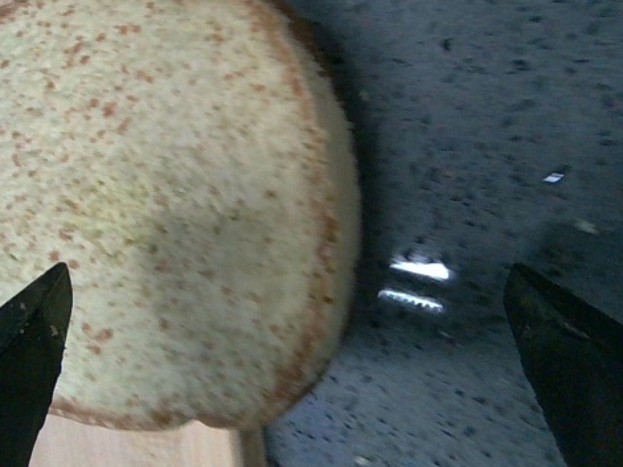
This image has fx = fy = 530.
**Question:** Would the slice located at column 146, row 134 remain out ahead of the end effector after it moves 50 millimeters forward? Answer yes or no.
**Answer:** No.

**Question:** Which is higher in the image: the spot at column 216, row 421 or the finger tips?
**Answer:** The finger tips.

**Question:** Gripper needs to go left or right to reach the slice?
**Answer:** Left.

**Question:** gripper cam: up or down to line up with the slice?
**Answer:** Up.

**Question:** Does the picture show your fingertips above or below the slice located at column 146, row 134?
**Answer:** Below.

